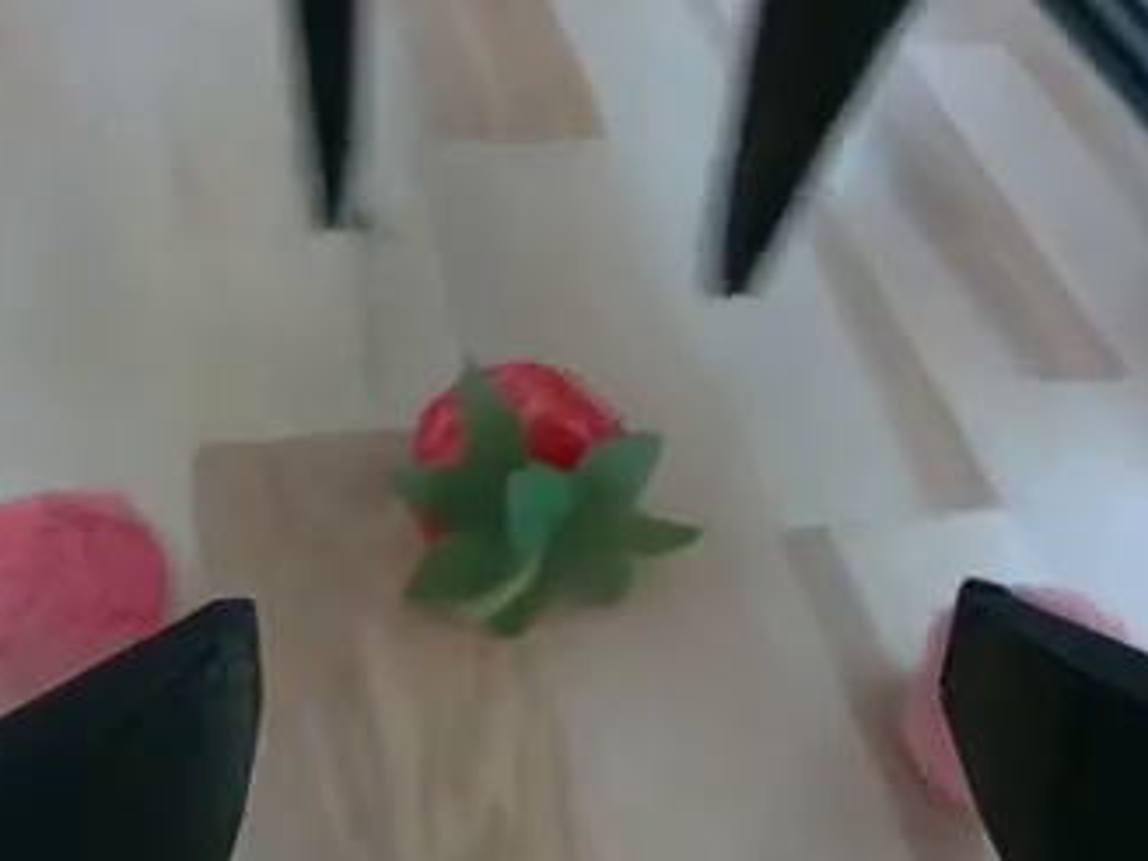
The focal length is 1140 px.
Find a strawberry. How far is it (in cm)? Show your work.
Location: (523, 488)
Edge pixels: (421, 524), (660, 445)
Span in the image = √((660 − 421)² + (524 − 445)²) = 252 px
Actual span ≈ 3.5 cm
Depth = focal length × actual span ÷ span in the image = 1140 × 3.5 ÷ 252 = 15.8 cm
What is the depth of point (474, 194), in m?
0.223
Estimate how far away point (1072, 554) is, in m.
0.191
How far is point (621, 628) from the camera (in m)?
0.168
